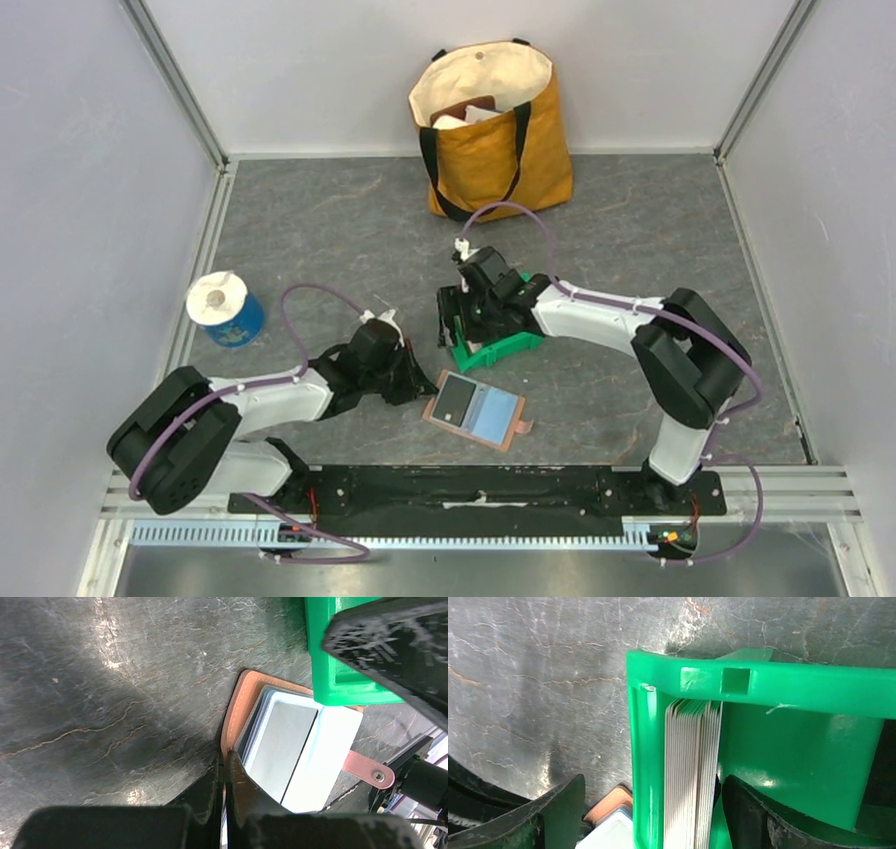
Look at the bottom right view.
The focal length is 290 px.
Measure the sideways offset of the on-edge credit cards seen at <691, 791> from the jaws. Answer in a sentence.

It's 1.5 centimeters right.

